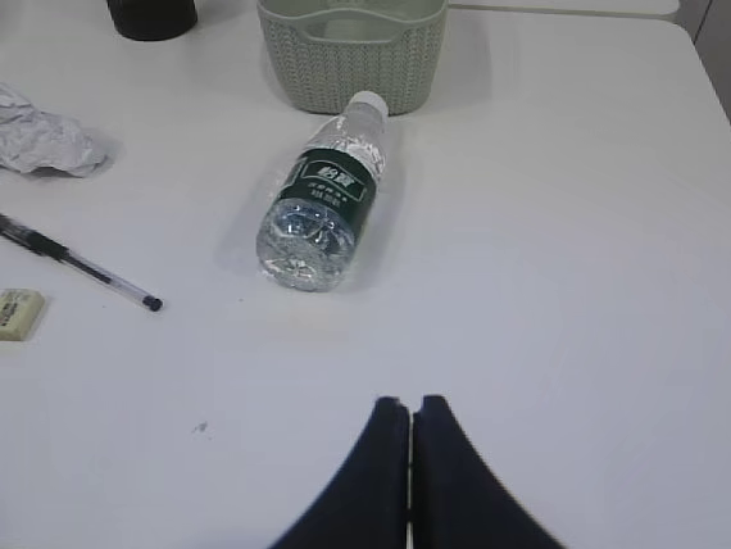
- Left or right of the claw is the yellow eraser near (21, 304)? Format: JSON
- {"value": "left"}
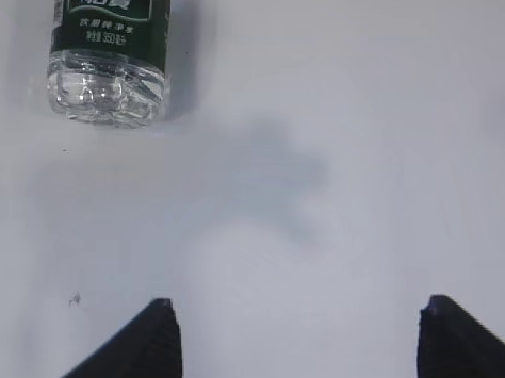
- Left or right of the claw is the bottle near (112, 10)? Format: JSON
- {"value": "left"}
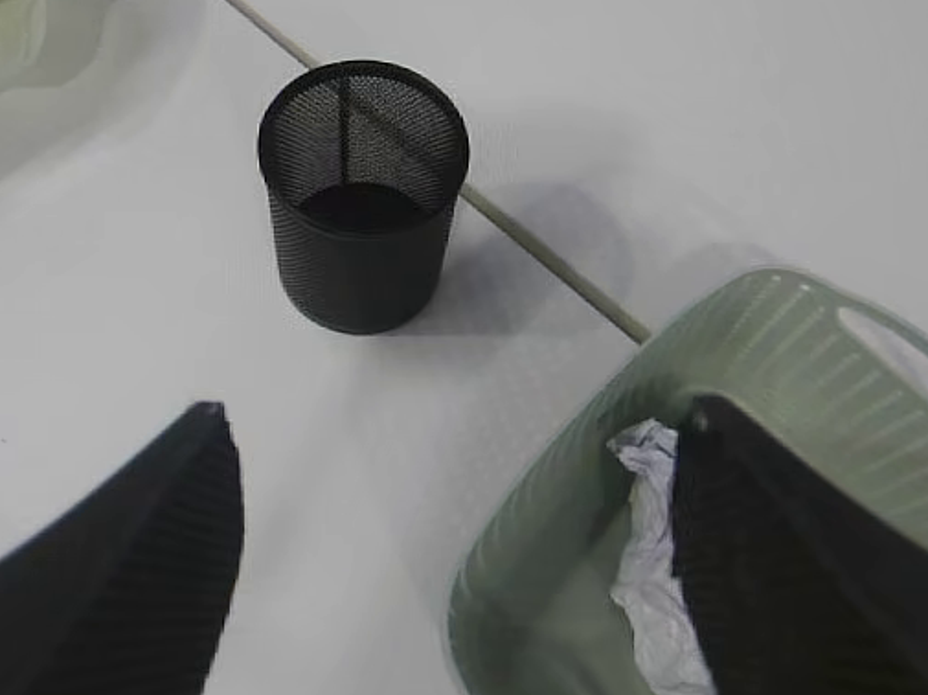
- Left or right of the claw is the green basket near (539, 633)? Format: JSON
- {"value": "right"}
